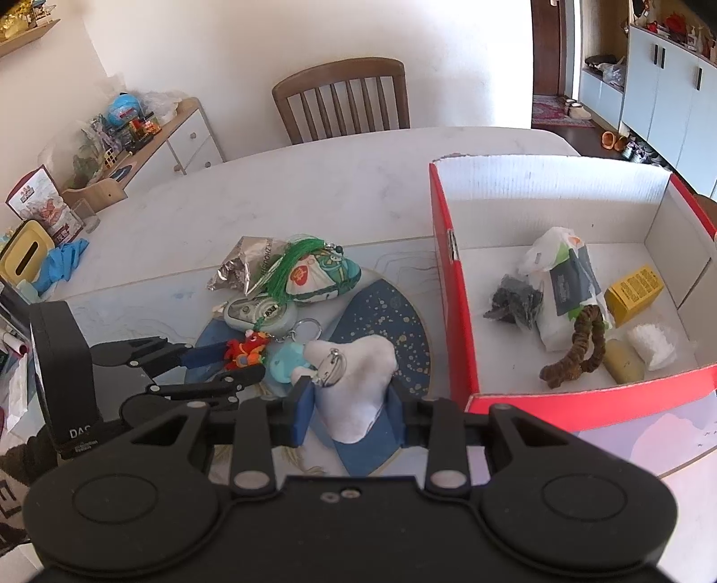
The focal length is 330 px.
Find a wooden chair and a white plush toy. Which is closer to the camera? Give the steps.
Wooden chair: pixel (345, 103), depth ~ 103.6 cm
White plush toy: pixel (354, 386), depth ~ 13.5 cm
Depths: 13.5 < 103.6
Closer to the camera: white plush toy
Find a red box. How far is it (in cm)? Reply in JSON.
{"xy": [462, 314], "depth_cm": 17.2}
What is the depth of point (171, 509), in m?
0.04
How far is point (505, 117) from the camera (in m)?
1.08
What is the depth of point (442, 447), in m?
0.07
